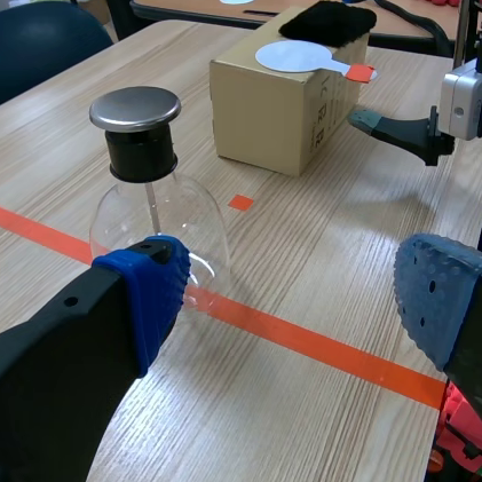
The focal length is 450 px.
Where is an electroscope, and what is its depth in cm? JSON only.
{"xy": [140, 172], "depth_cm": 25.5}
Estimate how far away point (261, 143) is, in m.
0.445
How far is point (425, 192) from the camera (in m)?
0.425
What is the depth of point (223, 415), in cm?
27.5
